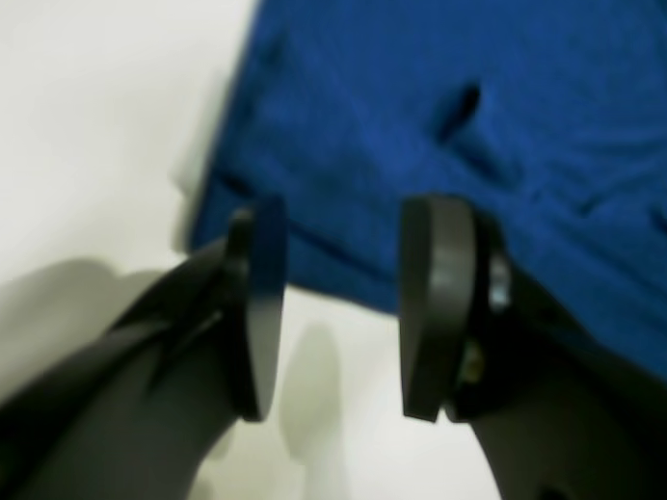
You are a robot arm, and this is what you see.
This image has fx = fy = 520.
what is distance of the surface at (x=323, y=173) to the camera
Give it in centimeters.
19.0
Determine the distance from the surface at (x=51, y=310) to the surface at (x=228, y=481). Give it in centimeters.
7.3
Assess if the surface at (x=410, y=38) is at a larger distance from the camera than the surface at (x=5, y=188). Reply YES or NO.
YES
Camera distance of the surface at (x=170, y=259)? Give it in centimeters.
16.1
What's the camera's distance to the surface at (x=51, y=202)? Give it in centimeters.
14.7
